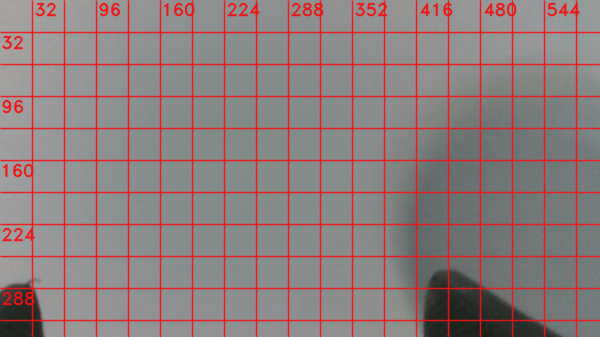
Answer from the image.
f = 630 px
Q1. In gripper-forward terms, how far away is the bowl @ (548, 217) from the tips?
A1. 22.8 centimetres.

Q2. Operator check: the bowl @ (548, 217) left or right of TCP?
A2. Right.

